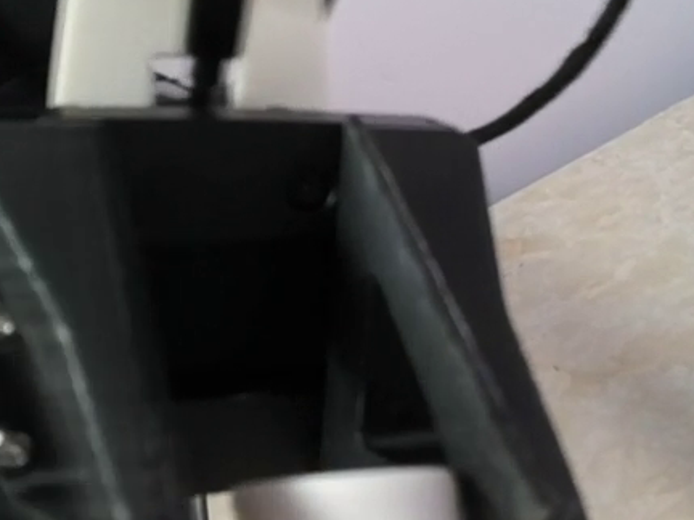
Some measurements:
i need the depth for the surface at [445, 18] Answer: About 29.1in.
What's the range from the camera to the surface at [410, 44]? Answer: About 29.1in.
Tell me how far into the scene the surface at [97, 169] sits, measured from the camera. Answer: About 4.1in.
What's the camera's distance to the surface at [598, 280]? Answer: About 22.7in.
